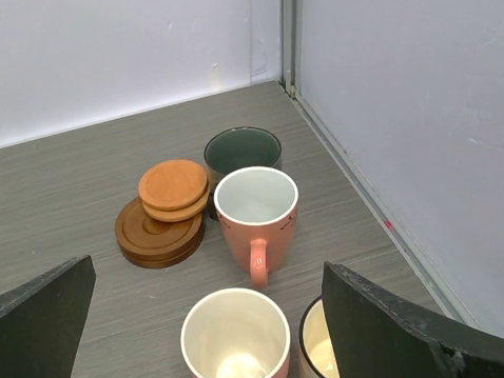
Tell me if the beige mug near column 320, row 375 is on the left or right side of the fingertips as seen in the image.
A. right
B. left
A

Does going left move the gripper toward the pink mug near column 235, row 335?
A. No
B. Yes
A

